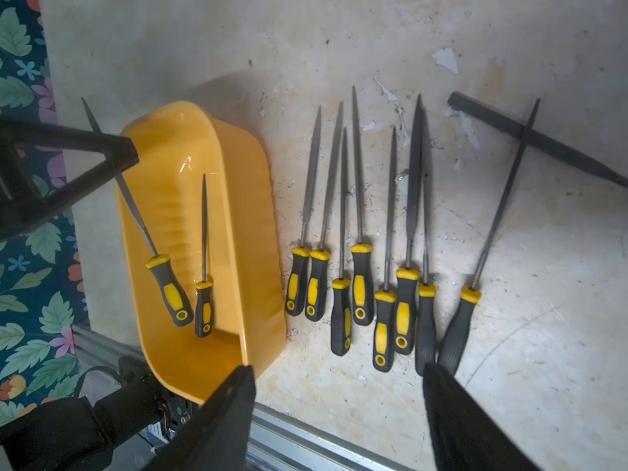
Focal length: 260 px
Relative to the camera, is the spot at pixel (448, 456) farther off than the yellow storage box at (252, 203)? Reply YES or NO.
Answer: NO
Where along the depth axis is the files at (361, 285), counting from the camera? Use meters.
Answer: 0.207 meters
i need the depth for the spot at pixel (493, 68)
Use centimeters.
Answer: 15.6 centimeters
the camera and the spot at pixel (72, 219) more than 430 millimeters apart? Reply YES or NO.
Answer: YES
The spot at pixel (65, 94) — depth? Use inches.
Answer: 18.1 inches
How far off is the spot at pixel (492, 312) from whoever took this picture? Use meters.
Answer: 0.174 meters
